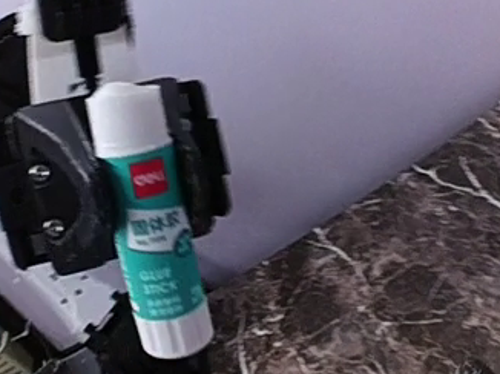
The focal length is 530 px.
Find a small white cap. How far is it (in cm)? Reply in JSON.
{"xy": [126, 111], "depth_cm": 14.3}
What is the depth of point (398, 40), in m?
0.696
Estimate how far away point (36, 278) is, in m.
0.489
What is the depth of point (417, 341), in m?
0.459
